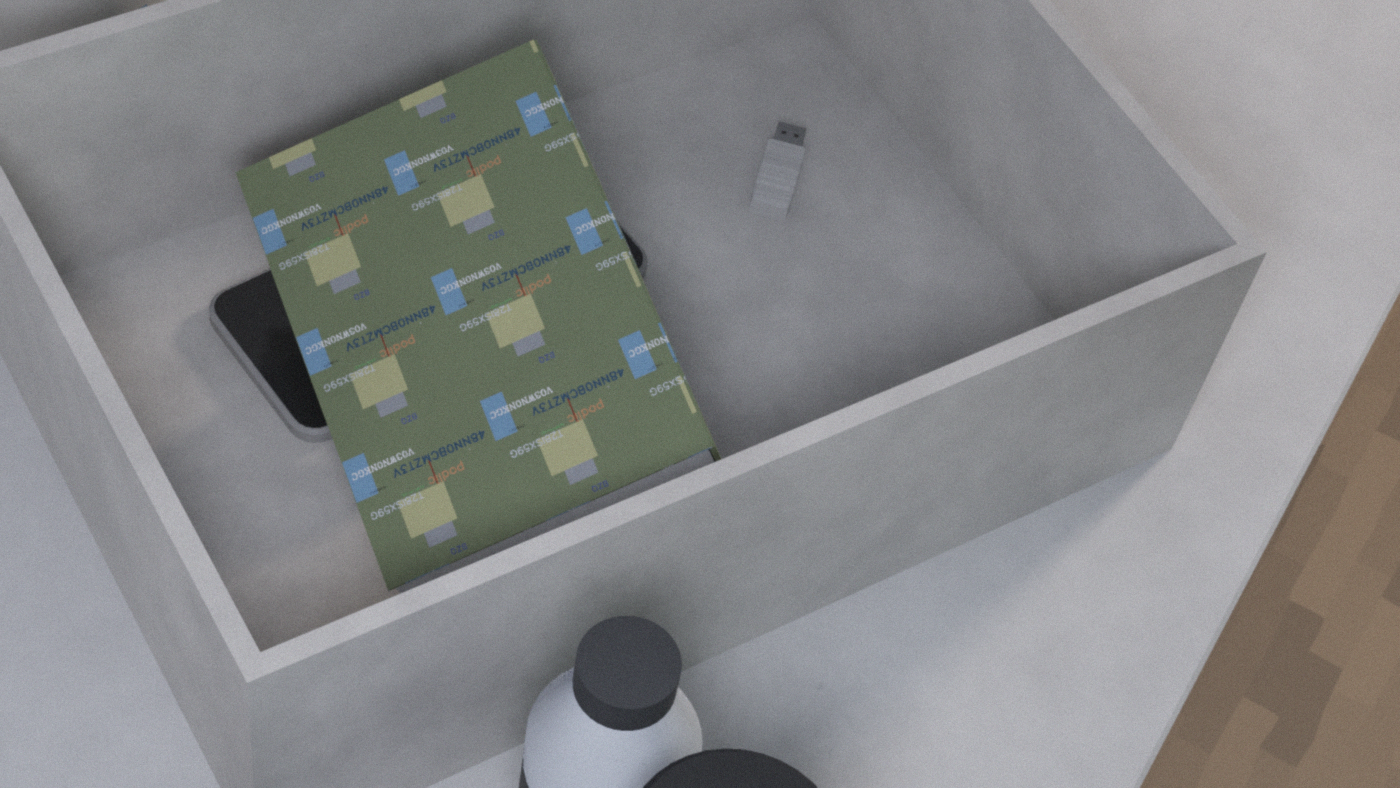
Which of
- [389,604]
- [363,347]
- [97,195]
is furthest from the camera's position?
[97,195]

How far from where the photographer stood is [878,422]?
2.555ft

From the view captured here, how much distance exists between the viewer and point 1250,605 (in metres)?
1.87

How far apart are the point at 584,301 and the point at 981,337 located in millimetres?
198

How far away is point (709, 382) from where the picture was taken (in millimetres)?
922

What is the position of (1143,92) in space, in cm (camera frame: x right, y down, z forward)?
(19.2, -13.0, 104.5)

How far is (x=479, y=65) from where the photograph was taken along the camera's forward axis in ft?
2.83

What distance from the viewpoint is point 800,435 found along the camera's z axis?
76.7 centimetres

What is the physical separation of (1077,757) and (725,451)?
17.1 centimetres

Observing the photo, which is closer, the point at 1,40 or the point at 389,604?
the point at 389,604

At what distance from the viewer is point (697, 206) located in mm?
973

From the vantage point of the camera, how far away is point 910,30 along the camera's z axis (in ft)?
3.21

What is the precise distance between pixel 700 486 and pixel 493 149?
167 mm

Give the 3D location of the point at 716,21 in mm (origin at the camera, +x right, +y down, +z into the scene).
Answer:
(7, -155, 1010)

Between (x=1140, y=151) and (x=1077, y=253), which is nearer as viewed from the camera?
(x=1140, y=151)

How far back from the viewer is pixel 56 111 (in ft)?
2.78

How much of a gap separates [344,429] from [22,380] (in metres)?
0.13

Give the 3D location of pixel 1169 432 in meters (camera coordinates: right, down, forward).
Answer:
(0.178, 0.015, 0.918)

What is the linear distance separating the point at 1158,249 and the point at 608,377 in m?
0.21

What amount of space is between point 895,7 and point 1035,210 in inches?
4.20

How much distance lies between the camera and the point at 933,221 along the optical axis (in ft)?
3.23

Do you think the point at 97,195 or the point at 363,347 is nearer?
the point at 363,347

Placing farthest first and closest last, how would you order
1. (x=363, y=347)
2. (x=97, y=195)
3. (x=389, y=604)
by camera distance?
(x=97, y=195)
(x=363, y=347)
(x=389, y=604)
